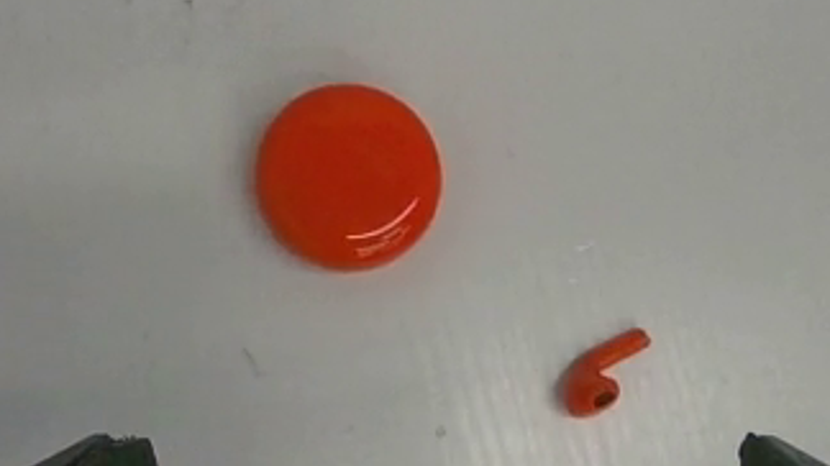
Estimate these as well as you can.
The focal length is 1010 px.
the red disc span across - 4.8 cm.
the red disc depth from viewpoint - 25.7 cm.
